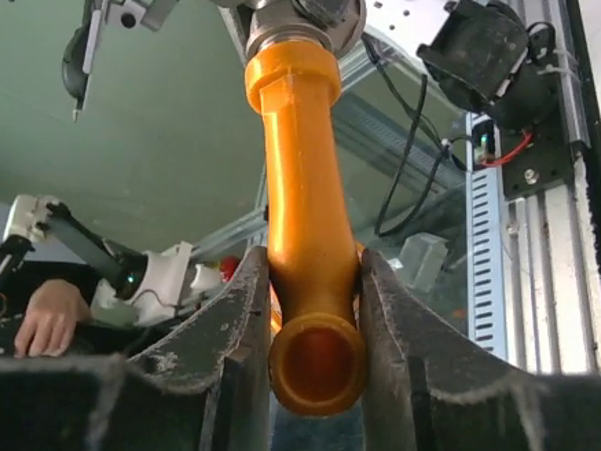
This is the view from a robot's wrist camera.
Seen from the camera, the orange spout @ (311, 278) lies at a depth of 5 inches.
